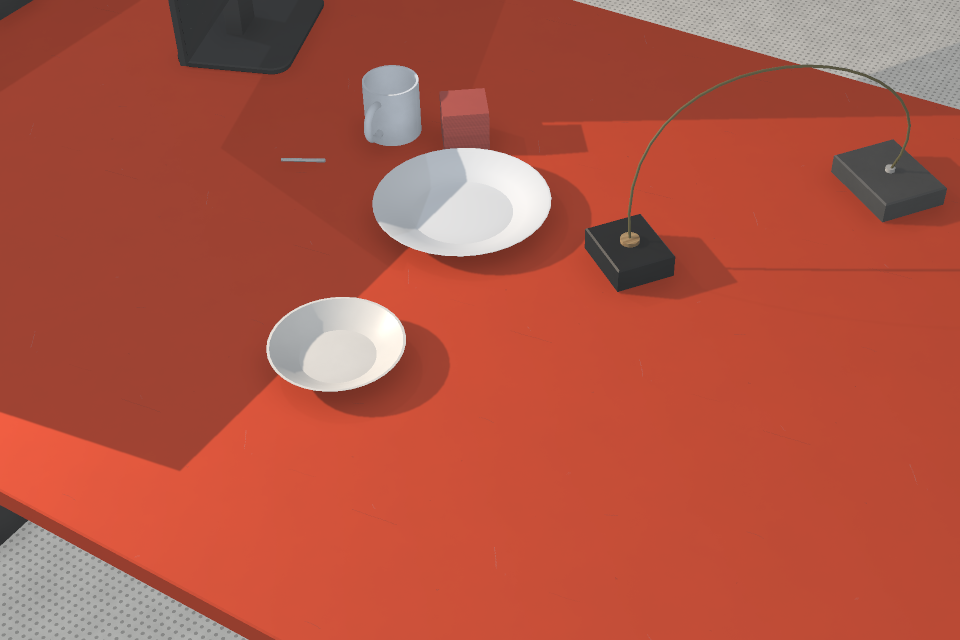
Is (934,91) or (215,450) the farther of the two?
(934,91)

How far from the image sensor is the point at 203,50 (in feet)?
6.932

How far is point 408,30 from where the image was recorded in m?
2.161

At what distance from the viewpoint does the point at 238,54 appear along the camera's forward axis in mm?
2102

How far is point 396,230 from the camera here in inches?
69.92

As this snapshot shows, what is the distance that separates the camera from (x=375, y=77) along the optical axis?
1943mm

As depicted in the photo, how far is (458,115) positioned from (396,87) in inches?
4.96

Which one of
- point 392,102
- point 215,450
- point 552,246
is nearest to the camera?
point 215,450

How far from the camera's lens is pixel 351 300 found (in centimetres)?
167.0

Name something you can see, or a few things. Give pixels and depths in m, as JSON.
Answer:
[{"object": "block", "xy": [464, 119], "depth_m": 1.887}, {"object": "plate", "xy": [461, 202], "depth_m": 1.837}]

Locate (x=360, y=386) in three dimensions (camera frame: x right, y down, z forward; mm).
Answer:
(-129, 72, 1563)

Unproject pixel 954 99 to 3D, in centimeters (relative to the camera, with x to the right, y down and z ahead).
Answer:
(119.0, -55.3, 364.3)

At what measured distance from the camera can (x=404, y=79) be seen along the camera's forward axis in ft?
6.393

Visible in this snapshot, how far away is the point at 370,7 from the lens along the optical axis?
87.17 inches

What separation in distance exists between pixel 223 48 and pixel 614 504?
3.319ft

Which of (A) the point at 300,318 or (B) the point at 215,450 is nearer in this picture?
(B) the point at 215,450

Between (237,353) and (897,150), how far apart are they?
34.39 inches

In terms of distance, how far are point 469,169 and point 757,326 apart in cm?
44.6
